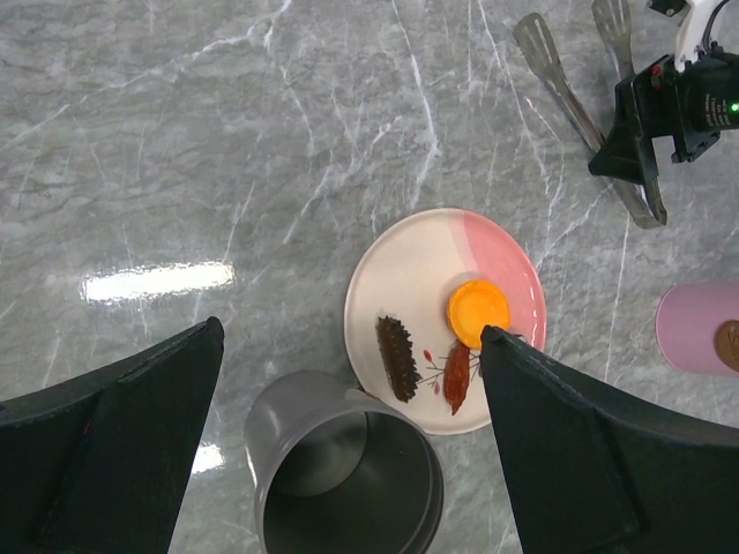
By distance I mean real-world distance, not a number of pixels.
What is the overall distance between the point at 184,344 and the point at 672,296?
557 mm

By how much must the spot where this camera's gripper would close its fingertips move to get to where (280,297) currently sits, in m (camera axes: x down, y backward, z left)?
(-0.003, -0.240, 0.070)

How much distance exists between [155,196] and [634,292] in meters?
0.503

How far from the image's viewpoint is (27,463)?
6.6 cm

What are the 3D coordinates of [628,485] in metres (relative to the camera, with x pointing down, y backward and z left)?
(0.030, -0.065, -0.038)

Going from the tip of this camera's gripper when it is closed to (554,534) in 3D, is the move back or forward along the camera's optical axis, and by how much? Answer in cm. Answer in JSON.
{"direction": "back", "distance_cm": 5.9}

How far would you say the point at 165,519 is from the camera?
110 millimetres

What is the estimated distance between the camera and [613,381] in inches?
19.34

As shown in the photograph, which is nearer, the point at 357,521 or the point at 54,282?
the point at 357,521

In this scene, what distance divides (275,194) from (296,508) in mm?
258

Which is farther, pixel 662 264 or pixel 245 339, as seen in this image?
pixel 662 264

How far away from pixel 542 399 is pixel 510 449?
28mm

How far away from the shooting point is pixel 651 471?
5.9cm

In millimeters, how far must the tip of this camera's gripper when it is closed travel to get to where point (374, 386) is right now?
259

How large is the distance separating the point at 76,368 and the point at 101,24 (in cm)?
27.4

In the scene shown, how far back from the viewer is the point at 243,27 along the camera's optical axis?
395 mm

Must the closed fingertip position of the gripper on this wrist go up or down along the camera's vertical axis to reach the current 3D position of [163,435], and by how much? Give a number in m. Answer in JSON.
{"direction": "down", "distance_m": 0.020}

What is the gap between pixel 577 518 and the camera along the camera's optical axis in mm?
80

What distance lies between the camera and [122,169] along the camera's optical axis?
1.174 ft

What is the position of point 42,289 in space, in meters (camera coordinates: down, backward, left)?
(0.007, -0.336, 0.245)

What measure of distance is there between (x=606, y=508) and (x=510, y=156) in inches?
17.61

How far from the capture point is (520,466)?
11.1 centimetres

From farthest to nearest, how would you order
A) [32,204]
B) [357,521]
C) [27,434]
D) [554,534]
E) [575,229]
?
[575,229]
[32,204]
[357,521]
[554,534]
[27,434]

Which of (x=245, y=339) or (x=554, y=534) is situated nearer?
(x=554, y=534)

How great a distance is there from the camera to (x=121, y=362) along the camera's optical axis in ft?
0.347

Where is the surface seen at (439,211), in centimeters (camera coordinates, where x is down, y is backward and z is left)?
(-6.4, -42.4, -6.7)

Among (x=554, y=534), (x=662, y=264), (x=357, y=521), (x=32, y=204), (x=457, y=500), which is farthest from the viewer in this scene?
(x=662, y=264)
